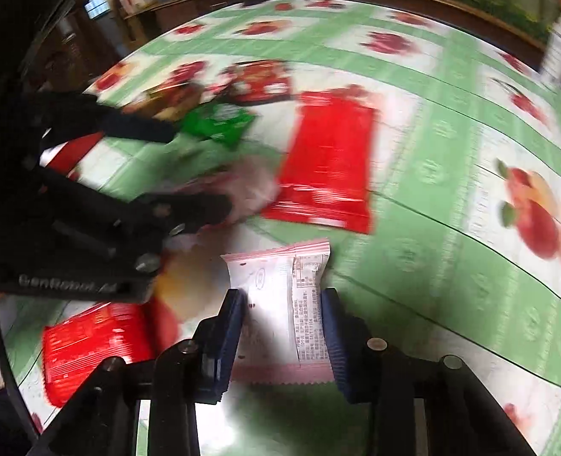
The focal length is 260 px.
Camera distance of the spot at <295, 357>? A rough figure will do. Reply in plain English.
Estimated at 11 cm.
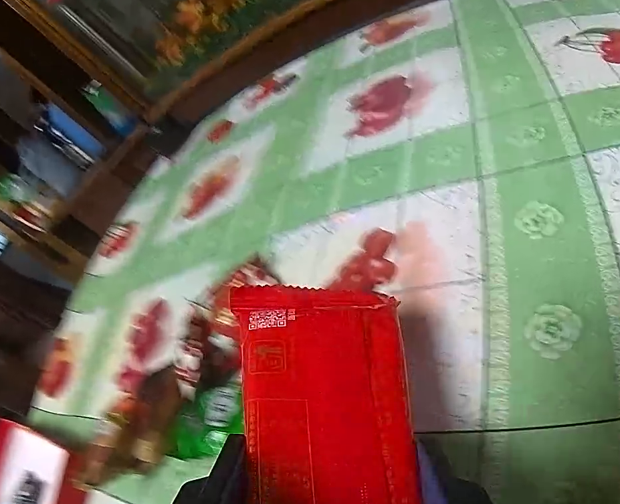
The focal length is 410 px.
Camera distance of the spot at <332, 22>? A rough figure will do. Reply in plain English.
Estimated at 106 cm.
